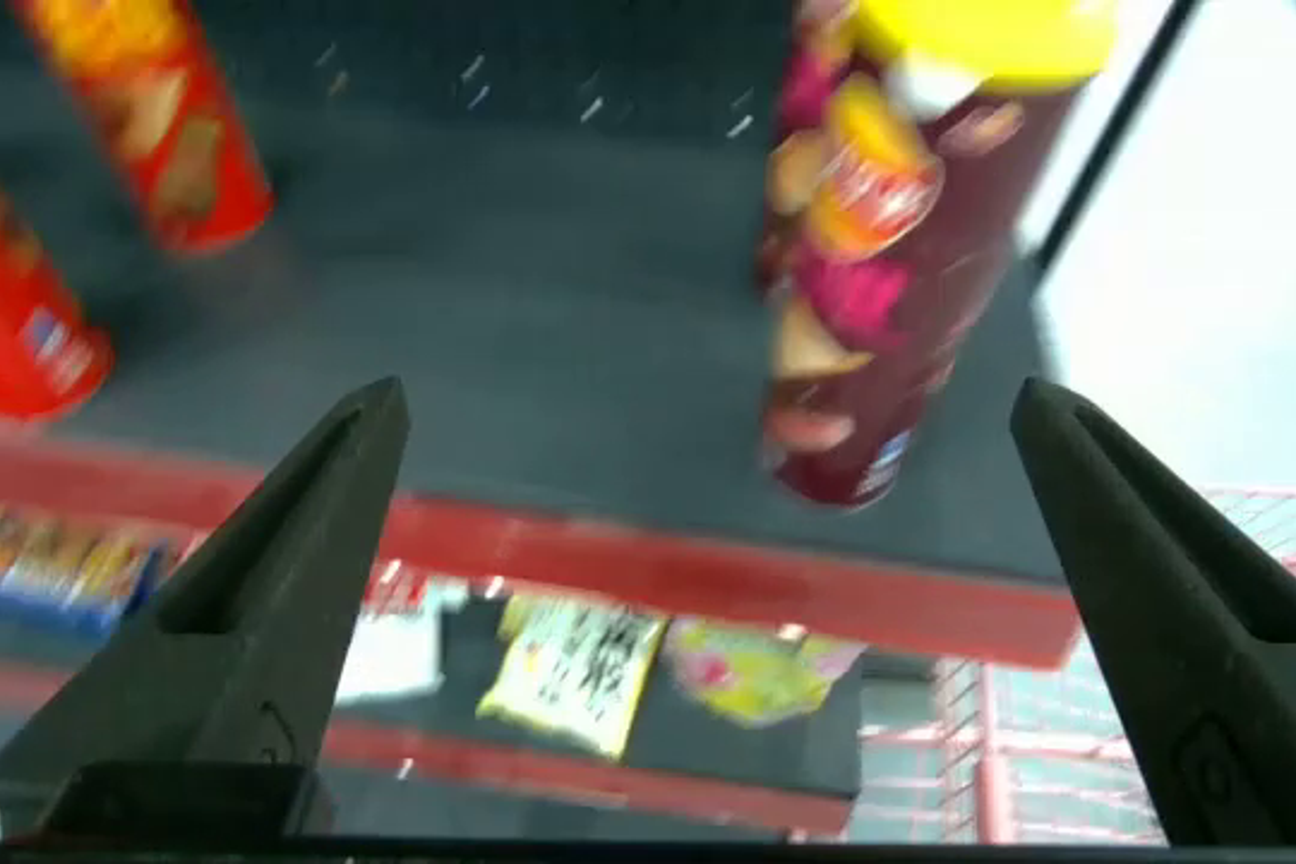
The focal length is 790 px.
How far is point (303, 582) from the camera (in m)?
0.089
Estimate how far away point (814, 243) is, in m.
0.248
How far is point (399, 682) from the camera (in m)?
0.700
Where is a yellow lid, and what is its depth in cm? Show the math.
Location: (1018, 39)
Opposite edges: (865, 42), (1112, 42)
Size in the image = 1112 - 865 = 247 px
True size: about 5.6 cm
Distance = focal length * true size / size in the image = 790 * 5.6 / 247 = 17.9 cm
